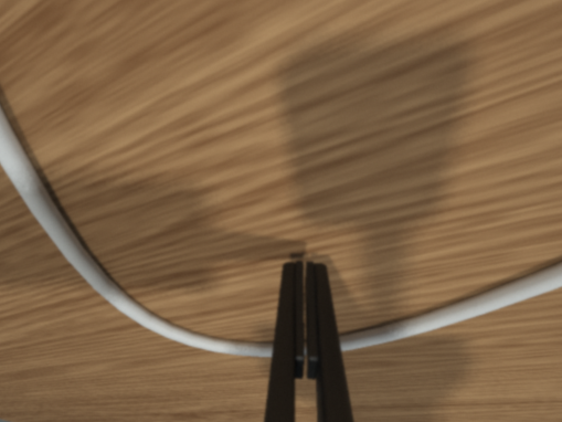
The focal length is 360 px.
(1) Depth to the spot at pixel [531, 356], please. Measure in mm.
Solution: About 172 millimeters.
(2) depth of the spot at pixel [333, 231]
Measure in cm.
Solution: Maybe 11.5 centimeters.
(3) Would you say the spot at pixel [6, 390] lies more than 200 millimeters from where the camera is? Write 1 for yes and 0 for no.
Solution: 1
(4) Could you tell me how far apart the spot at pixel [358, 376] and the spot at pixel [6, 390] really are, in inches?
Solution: 12.6 inches
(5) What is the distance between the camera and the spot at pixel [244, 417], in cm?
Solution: Depth: 31.9 centimeters.
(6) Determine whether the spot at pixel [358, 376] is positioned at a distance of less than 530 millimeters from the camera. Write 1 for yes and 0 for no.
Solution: 1
